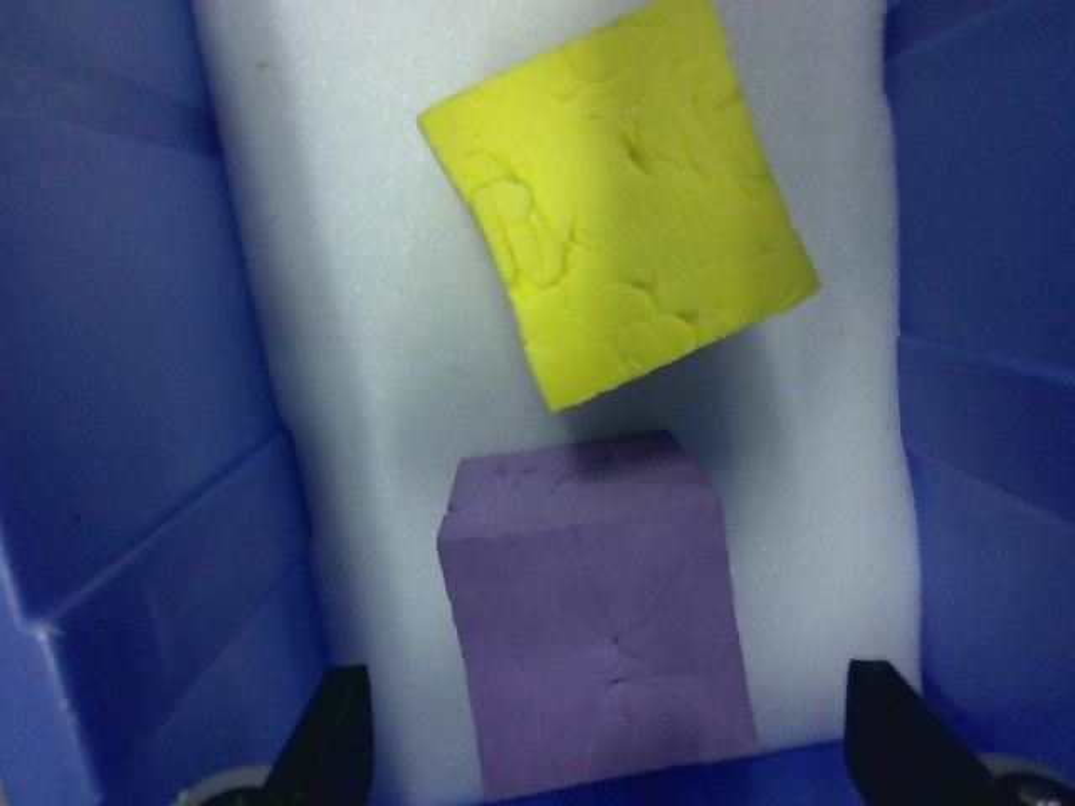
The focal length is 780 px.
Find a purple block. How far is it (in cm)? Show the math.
Pixel: (583, 554)
Opposite edges: (459, 633), (730, 585)
Span in pixels = √((730 − 459)² + (633 − 585)²) = 275 px
True span ≈ 5.6 cm
Distance = focal length × true span ÷ span in pixels = 780 × 5.6 ÷ 275 = 15.9 cm
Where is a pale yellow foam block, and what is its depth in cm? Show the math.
Pixel: (607, 163)
Opposite edges: (559, 49), (695, 348)
Span in pixels = √((695 − 559)² + (348 − 49)²) = 328 px
True span ≈ 6.1 cm
Distance = focal length × true span ÷ span in pixels = 780 × 6.1 ÷ 328 = 14.5 cm
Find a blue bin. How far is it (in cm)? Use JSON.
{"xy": [165, 659], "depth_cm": 13.8}
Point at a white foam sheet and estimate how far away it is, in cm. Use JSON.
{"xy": [400, 373], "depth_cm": 20.7}
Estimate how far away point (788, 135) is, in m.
0.199
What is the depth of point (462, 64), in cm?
19.5
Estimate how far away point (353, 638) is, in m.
0.220
